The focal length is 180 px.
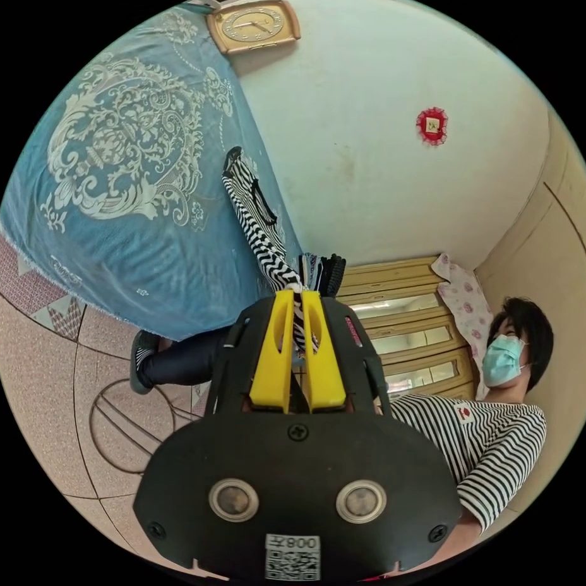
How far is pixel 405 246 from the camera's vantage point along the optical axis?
1692 mm

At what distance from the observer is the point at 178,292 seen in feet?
0.97

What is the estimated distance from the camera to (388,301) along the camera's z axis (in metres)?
1.71

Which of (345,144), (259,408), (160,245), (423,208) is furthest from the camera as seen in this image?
(423,208)

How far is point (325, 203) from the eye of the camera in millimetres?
1273

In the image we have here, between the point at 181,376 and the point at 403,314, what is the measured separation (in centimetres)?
190.0

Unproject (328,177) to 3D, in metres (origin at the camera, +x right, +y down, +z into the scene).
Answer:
(0.242, -0.799, 1.069)

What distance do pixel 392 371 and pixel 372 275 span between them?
3.434ft

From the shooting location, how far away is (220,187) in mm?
424

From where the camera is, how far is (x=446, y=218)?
4.135 feet

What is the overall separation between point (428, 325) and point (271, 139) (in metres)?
2.08

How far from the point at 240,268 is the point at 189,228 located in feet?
0.69

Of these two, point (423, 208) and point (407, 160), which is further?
point (423, 208)

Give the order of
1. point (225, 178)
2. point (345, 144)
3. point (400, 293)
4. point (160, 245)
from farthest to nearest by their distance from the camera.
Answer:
point (400, 293) > point (345, 144) > point (225, 178) > point (160, 245)

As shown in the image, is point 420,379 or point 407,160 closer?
point 407,160

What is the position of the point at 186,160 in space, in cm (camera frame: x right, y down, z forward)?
(-23.5, -29.3, 28.5)

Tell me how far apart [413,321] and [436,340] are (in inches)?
12.84

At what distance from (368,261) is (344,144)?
1360 millimetres

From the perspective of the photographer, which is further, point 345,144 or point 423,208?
point 423,208

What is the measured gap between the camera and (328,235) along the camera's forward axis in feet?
5.24

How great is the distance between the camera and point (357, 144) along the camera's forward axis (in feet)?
2.73

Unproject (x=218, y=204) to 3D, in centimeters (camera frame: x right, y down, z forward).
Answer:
(-19.8, -23.3, 41.4)

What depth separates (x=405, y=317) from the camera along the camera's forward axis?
5.263 feet
